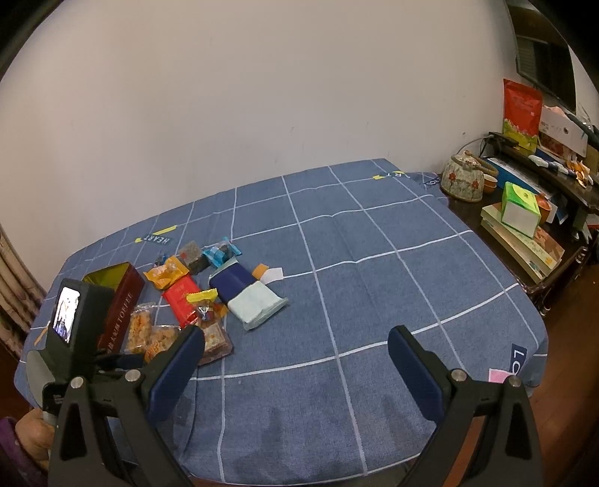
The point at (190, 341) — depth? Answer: Approximately 91 mm.
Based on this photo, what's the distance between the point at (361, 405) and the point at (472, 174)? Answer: Approximately 599 mm.
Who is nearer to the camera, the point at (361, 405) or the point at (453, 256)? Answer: The point at (361, 405).
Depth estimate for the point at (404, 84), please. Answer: Approximately 443 mm.
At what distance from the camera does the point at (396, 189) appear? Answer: Approximately 442 mm.
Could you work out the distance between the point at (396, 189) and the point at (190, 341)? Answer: Approximately 476 mm.
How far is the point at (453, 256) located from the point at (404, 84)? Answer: Approximately 506 mm.
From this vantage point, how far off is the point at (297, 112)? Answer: Approximately 485 mm.
